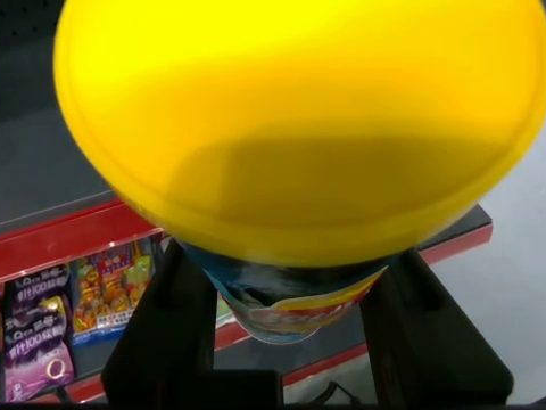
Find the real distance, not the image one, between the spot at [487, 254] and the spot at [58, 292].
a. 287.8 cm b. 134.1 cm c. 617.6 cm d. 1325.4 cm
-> b. 134.1 cm
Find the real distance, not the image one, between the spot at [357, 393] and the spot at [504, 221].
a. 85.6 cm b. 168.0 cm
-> a. 85.6 cm
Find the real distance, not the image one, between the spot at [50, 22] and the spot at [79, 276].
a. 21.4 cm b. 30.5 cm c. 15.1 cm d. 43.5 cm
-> d. 43.5 cm
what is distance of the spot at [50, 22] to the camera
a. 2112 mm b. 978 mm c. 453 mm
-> c. 453 mm
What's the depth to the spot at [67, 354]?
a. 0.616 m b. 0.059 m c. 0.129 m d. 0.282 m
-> a. 0.616 m
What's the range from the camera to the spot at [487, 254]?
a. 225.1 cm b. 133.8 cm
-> b. 133.8 cm
